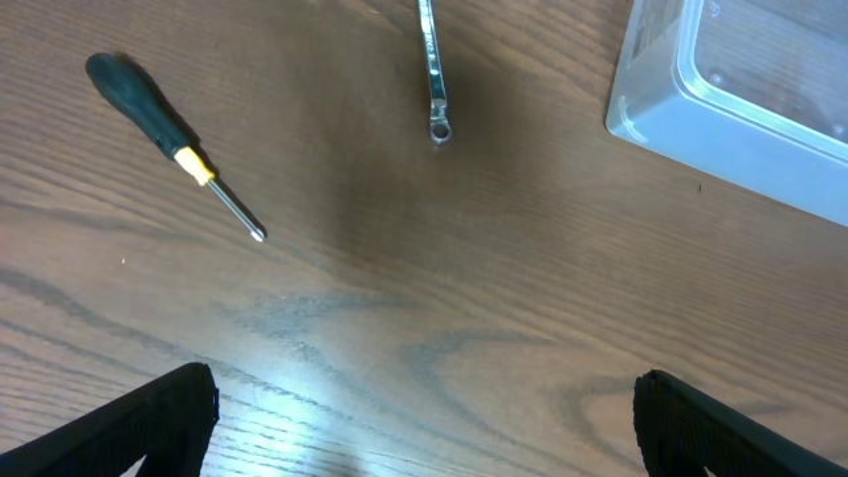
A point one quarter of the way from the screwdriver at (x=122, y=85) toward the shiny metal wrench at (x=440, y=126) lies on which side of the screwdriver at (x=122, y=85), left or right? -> right
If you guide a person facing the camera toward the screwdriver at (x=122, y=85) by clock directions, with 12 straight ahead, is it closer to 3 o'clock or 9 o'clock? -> 3 o'clock
